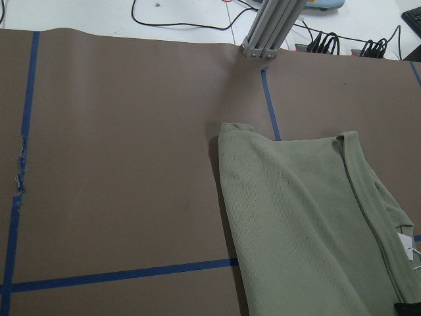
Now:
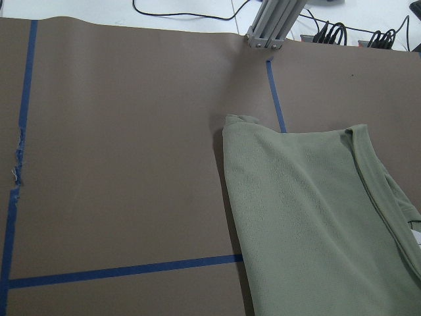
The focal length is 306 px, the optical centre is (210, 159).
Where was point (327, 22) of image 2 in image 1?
[320, 32]
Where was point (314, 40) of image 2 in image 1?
[308, 49]
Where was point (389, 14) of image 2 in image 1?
[381, 24]
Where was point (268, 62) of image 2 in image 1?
[262, 71]
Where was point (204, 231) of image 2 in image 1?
[201, 236]
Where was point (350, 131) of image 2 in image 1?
[342, 137]
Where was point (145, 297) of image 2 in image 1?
[143, 300]
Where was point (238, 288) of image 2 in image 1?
[233, 291]
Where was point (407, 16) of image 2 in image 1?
[398, 26]
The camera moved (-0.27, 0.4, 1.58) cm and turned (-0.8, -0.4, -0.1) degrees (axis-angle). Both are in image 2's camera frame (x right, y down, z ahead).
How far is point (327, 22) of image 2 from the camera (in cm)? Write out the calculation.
In image 1: (320, 32)
Lens distortion: small
Without the rotation = (320, 32) rotated by (0.8, 0.4, 0.1) degrees = (323, 27)
Disparity in y = 27 − 22 = 5 px, too small to triangulate
Depth ≈ 70.7 cm
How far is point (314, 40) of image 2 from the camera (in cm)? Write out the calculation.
In image 1: (308, 49)
Lens distortion: small
Without the rotation = (308, 49) rotated by (0.8, 0.4, 0.1) degrees = (311, 44)
Disparity in y = 44 − 40 = 4 px, too small to triangulate
Depth ≈ 74.1 cm
